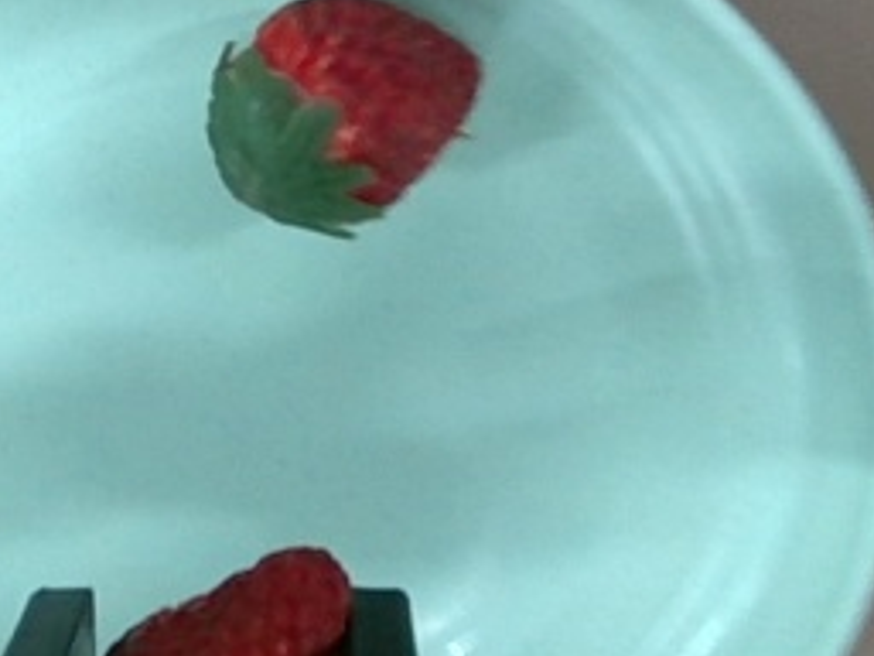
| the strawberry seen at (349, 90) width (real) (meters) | 0.03 |
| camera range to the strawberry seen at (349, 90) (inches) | 6 |
